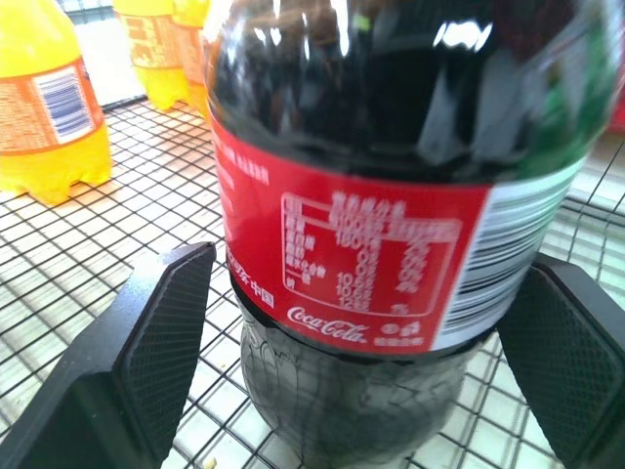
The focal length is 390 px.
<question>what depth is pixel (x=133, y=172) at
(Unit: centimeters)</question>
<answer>About 24.8 centimeters from the camera.</answer>
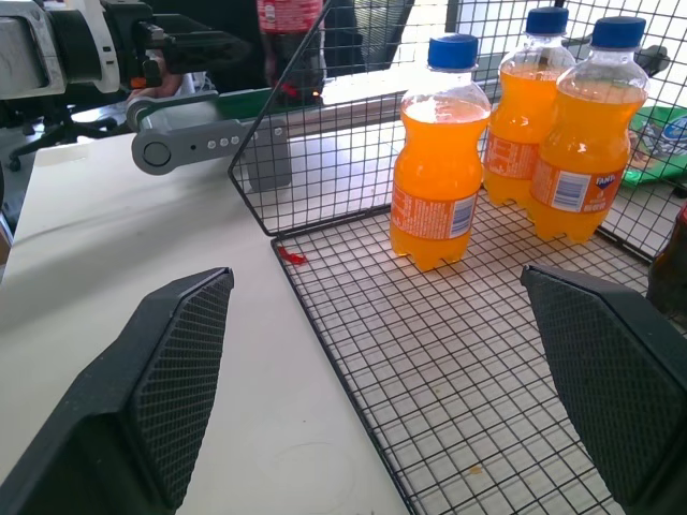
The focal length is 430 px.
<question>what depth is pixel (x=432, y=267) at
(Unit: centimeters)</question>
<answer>About 33.4 centimeters from the camera.</answer>
